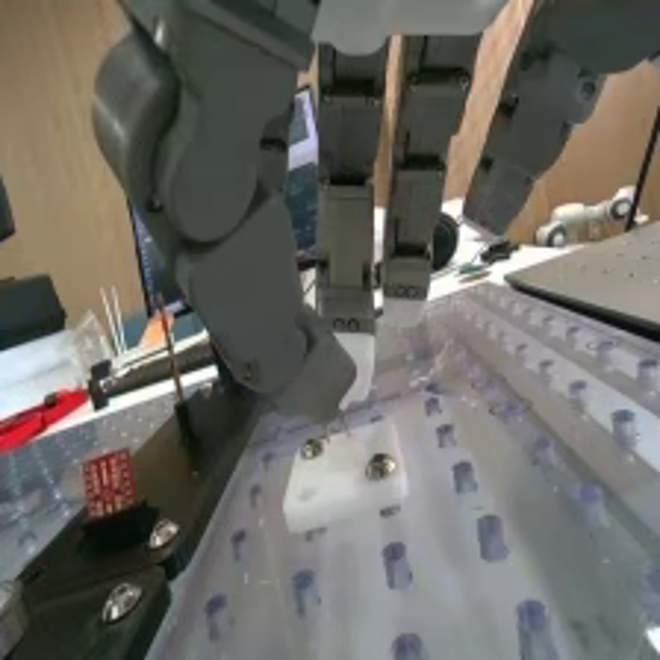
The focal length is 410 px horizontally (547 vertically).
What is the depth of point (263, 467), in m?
0.175
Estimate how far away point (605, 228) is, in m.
2.400
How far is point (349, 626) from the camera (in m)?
0.091
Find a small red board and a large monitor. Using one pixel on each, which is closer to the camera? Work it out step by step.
Small red board: pixel (107, 478), depth ≈ 15.0 cm
Large monitor: pixel (304, 139), depth ≈ 95.6 cm
Depths: 15.0 < 95.6
Closer to the camera: small red board
